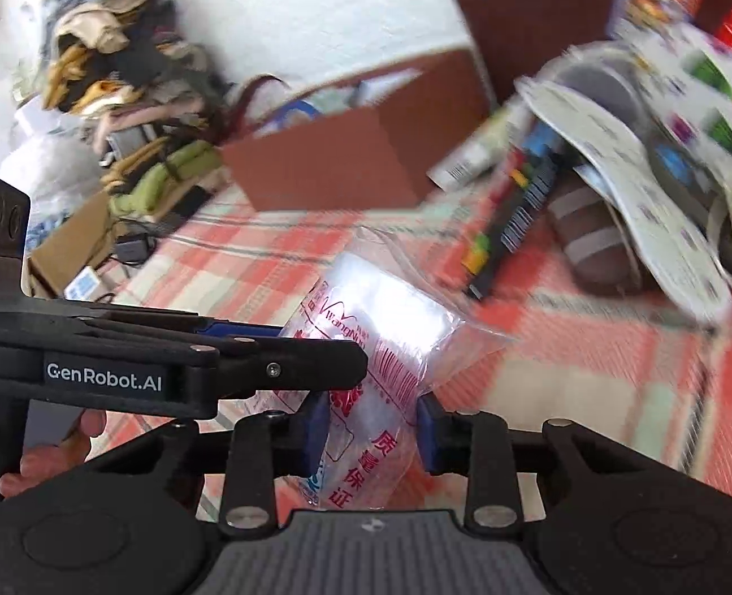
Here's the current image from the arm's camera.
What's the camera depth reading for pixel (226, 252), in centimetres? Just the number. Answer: 50.4
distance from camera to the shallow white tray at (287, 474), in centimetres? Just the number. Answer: Shallow white tray not found.
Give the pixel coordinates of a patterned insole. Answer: (639, 198)
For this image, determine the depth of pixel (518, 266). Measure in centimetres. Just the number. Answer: 26.4
